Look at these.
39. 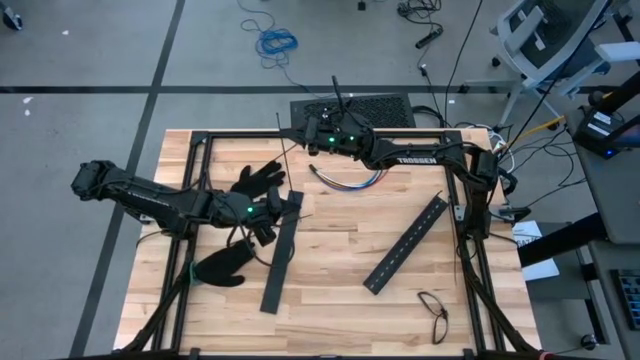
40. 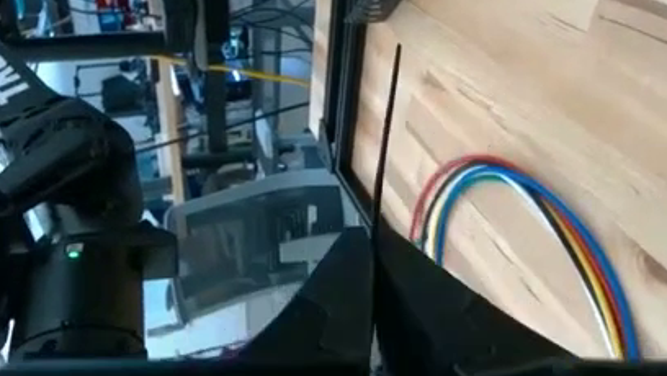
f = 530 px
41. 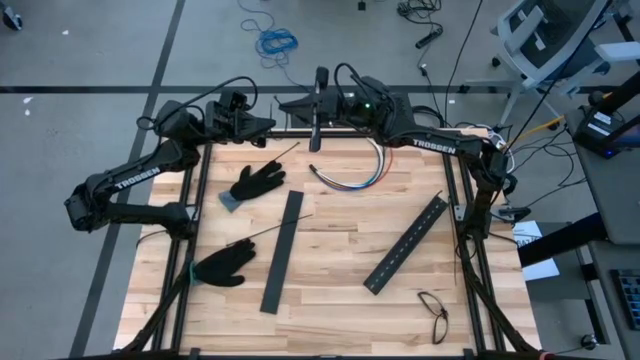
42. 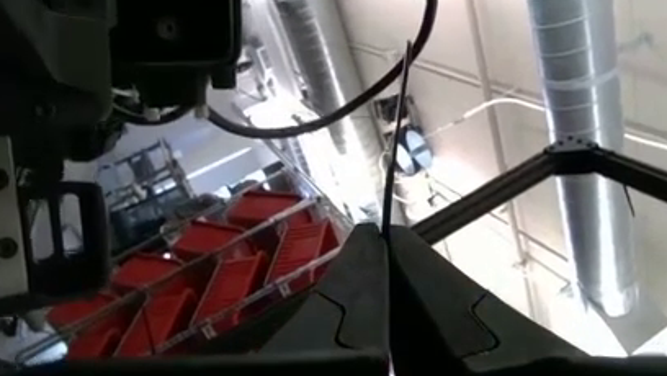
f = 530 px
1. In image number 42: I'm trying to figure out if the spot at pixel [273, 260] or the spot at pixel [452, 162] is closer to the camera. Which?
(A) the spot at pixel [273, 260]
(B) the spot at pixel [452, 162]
(A)
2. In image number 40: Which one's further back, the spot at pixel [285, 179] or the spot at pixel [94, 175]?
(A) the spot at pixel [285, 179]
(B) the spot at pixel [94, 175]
(A)
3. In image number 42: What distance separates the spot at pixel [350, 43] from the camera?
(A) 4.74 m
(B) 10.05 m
(A)
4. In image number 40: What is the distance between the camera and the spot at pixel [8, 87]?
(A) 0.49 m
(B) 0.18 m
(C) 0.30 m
(C)
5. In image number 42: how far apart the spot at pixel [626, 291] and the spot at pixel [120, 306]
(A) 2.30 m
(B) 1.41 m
(A)
